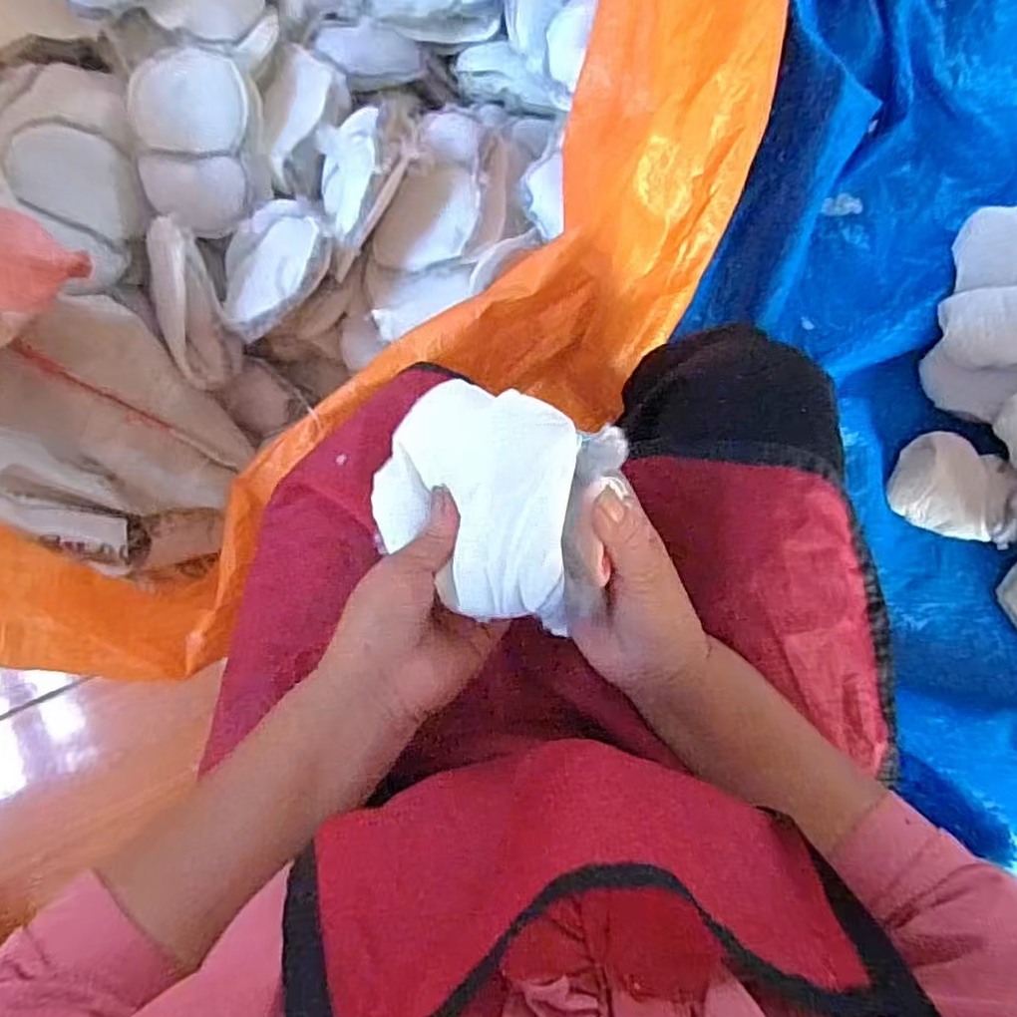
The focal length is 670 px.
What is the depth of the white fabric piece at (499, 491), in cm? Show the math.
Endpoints: (374, 475), (574, 543)
Physical size ~ 11.6 cm
Size in pixels = sqrt((574 - 374)**2 + (543 - 475)**2) = 211 px
Distance from the camera = focal length * physical size / size in pixels = 670 * 11.6 / 211 = 36.8 cm
